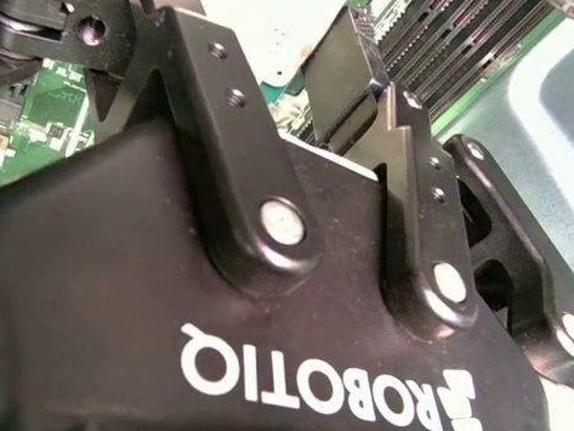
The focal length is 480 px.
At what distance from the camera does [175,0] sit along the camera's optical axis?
104mm

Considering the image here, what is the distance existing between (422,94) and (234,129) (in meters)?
0.118

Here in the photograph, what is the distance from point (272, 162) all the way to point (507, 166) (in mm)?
114

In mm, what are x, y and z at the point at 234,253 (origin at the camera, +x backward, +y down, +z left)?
(-65, 5, 7)

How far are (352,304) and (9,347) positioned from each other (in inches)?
2.01

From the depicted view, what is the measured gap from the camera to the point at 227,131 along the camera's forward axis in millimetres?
76

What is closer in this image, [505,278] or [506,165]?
[505,278]

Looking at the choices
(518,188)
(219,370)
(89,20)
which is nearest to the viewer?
(219,370)

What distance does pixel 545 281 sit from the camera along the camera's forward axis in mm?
112

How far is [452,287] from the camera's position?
0.084 meters

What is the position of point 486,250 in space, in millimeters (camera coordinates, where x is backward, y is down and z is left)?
(-128, 9, -52)

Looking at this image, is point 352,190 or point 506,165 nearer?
point 352,190

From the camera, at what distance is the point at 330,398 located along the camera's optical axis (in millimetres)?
67

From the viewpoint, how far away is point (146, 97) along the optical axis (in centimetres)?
10.2

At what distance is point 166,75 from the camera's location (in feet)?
0.298

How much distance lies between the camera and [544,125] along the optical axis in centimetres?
15.8

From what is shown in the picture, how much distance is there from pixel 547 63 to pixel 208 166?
0.468 feet

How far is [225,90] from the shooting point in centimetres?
8.4

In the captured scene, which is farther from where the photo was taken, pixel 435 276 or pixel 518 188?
pixel 518 188

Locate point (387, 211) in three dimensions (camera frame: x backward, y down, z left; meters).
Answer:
(-0.100, -0.001, -0.021)

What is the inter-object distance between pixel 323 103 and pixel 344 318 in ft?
0.328

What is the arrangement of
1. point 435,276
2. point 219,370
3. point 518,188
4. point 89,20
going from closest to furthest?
point 219,370 < point 435,276 < point 89,20 < point 518,188
